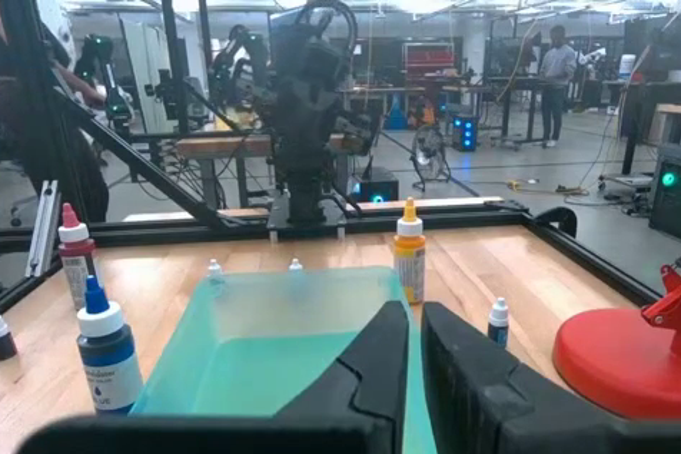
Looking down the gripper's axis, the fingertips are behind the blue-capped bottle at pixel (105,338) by 0.147 meters.
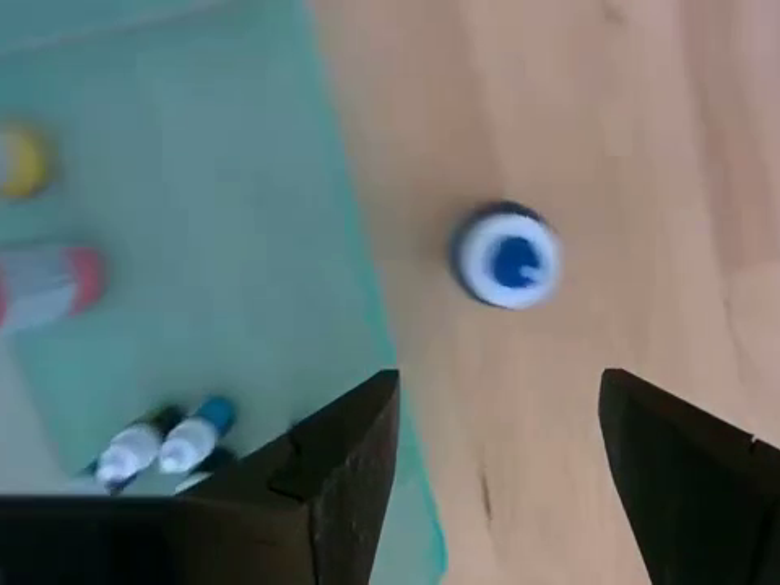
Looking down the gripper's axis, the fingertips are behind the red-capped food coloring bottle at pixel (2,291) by 0.075 meters.
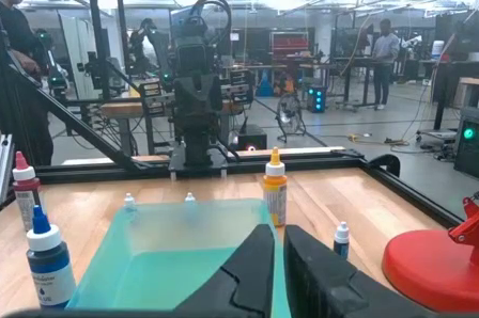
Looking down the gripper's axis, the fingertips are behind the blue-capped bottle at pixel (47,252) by 0.147 meters.
